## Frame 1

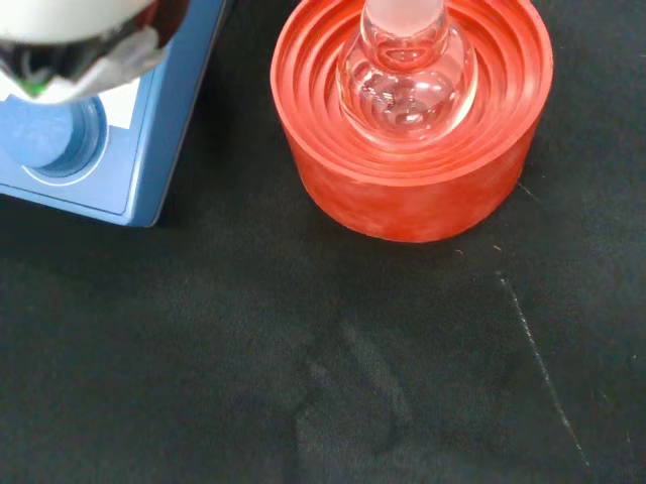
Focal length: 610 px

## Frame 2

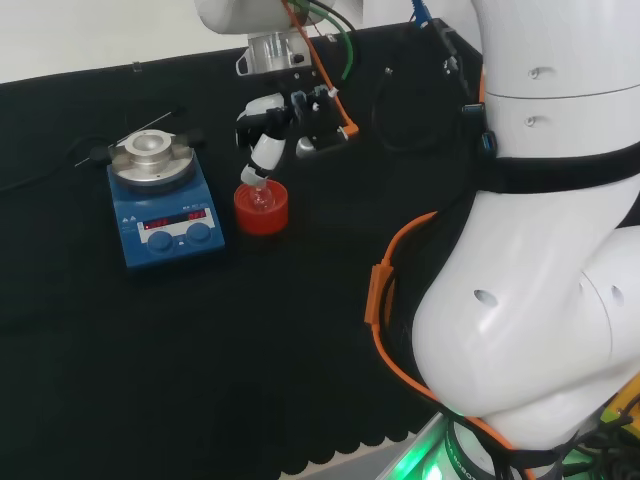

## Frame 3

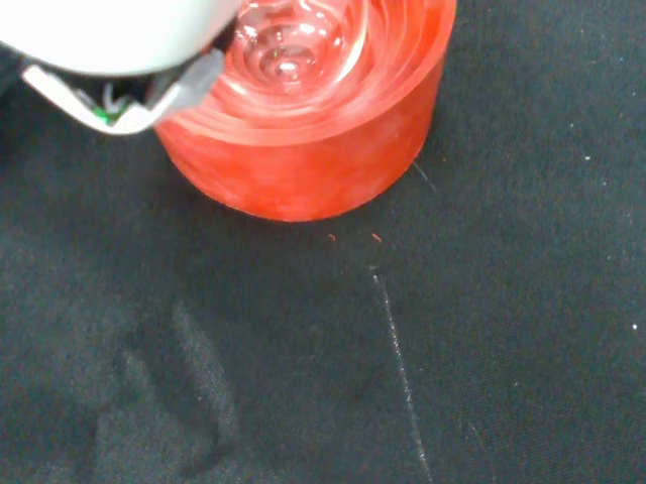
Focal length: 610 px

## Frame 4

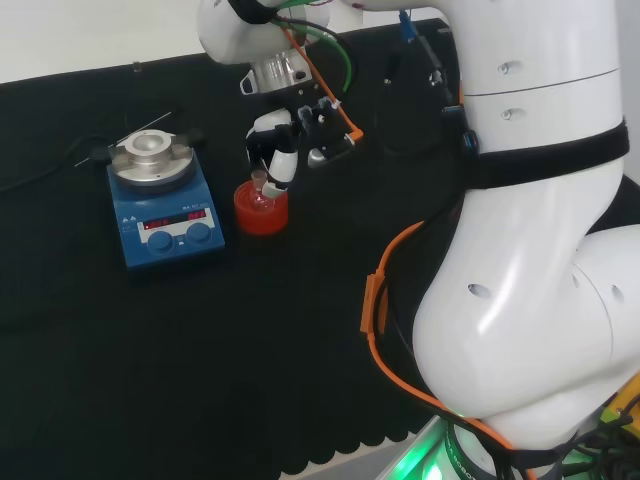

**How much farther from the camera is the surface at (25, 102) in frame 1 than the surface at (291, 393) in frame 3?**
46 millimeters

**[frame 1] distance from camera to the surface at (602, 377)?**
209 millimeters

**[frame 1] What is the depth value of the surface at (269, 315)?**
232 millimeters

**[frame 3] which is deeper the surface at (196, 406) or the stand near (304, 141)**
the surface at (196, 406)

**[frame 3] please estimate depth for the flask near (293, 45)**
173 millimeters

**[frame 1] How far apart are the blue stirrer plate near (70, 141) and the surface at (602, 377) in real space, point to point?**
199 millimeters

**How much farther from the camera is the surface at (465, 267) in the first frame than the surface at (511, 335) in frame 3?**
51 millimeters

